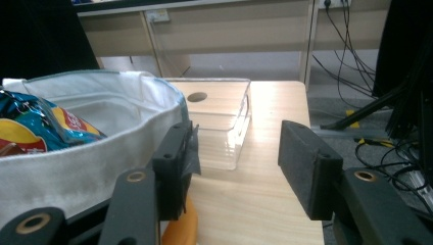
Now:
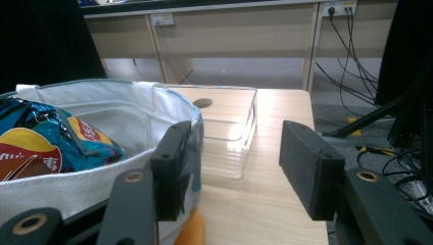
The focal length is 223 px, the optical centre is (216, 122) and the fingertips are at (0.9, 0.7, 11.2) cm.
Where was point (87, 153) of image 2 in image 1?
[69, 141]
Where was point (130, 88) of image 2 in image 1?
[117, 78]
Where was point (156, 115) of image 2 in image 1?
[145, 106]
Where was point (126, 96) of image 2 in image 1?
[114, 87]
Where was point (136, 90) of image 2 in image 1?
[123, 80]
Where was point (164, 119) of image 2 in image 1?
[153, 109]
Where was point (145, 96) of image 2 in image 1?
[133, 86]
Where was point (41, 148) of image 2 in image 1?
[25, 139]
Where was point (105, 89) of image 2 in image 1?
[93, 81]
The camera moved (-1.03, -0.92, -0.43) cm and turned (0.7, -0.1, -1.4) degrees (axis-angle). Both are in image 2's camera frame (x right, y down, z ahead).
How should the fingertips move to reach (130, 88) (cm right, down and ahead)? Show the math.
Match in image 1: (117, 78)
Lens distortion: small
Without the rotation = (117, 78) rotated by (-0.7, 0.1, 1.4) degrees = (119, 78)
Shift in x = 119 - 130 = -11 px
Pixels from centre = 119 - 216 = -97 px
Depth = (focal length × move right - pixels from centre × move ahead) / shift = (223 × (-1.03) - (-97) × (-0.43)) / (-11) = (-229.69 - 41.71) / (-11) = -271.4 / (-11) = 24.7 cm
Right of the camera ≈ -9.6 cm
Down from the camera ≈ -3.9 cm
Offset = (right, down, depth) - fingertips = (-9.6, -3.9, 24.7) - (0.9, 0.7, 11.2) = (-10.5, -4.6, 13.5) cm
Is that point where the fingertips would close? no
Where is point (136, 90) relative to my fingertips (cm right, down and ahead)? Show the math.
Match in image 1: (123, 80)
Lens distortion: small
Without the rotation = (123, 80) rotated by (-0.7, 0.1, 1.4) degrees = (125, 81)
Shift in x = 125 - 136 = -11 px
Pixels from centre = 125 - 216 = -91 px
Depth = (focal length × move right - pixels from centre × move ahead) / shift = (223 × (-1.03) - (-91) × (-0.43)) / (-11) = (-229.69 - 39.13) / (-11) = -268.82 / (-11) = 24.4 cm
Right of the camera = (x - centre x) × depth / focal length = (136 - 216) × 24.4 / 223 = -8.8 cm
Down from the camera = (y - centre y) × depth / focal length = (90 - 122) × 24.4 / 223 = -3.5 cm
Offset = (right, down, depth) - fingertips = (-8.8, -3.5, 24.4) - (0.9, 0.7, 11.2) = (-9.7, -4.2, 13.2) cm
Is that point where the fingertips would close? no
